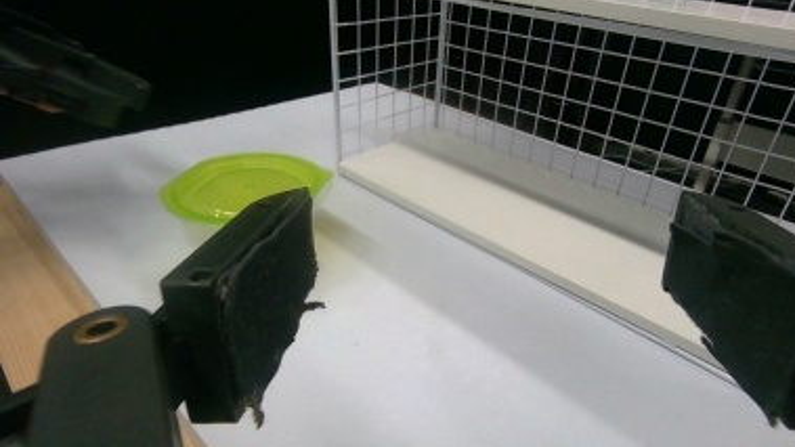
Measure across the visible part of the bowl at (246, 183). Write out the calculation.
True span ≈ 10.5 cm
Edge pixels: (166, 207), (314, 162)
Apparent span = √((314 − 166)² + (207 − 162)²) = 155 px
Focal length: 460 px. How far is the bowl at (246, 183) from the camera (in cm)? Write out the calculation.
Distance = focal length × true span / apparent span = 460 × 10.5 / 155 = 31.2 cm
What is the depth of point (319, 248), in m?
0.37
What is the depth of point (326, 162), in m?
0.50
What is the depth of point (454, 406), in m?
0.25
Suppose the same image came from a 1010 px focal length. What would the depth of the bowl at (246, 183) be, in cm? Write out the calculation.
Distance = focal length × true span / apparent span = 1010 × 10.5 / 155 = 68.4 cm
